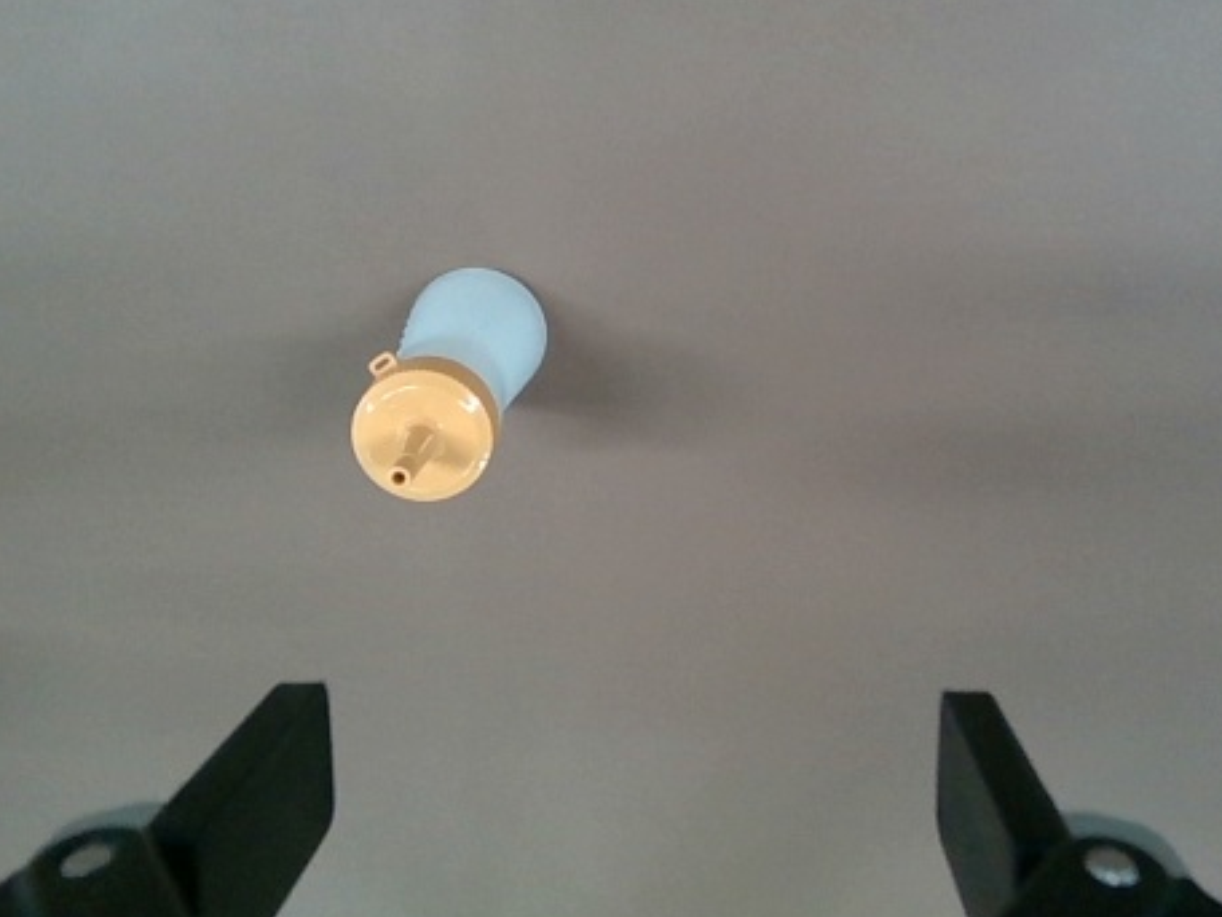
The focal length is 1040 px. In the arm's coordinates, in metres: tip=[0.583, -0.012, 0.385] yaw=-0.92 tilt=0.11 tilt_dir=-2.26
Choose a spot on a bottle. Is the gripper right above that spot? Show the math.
Bottle: pixel (454, 390)
Spot straight below the gripper: (663, 282)
Offset right in the picture ≈ -0.078 m
Offset up in the picture ≈ -0.011 m
Picture right, in the arm's axes = (cos(yaw), sin(yaw)) = (cos(-0.92), sin(-0.92)) = (0.606, -0.796)
Picture up, in the arm's axes = (-sin(yaw), cos(yaw)) = (0.796, 0.606)
Move = offset right * picture right + offset up * picture up = -0.078 * (0.606, -0.796) + (-0.011) * (0.796, 0.606) = (-0.056, 0.055) m
Goal = tip + move = (0.583, -0.012) + (-0.056, 0.055) = (0.527, 0.043) m
Distance to move = sqrt((-0.056)^2 + 0.055^2) = 0.078 m
Lined up (within 0.02 m)? 0.078 >= 0.02, so no
